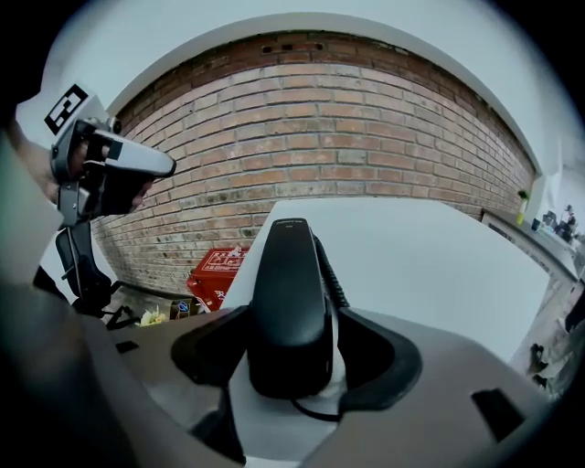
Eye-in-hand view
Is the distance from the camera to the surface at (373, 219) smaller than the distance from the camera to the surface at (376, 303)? no
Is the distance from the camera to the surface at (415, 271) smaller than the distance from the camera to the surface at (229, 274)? yes
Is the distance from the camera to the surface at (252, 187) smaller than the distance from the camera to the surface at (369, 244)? no
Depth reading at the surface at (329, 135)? 41.8 centimetres
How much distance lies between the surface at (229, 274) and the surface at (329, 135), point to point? 63.1 centimetres
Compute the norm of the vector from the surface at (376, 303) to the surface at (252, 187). 53.4 centimetres
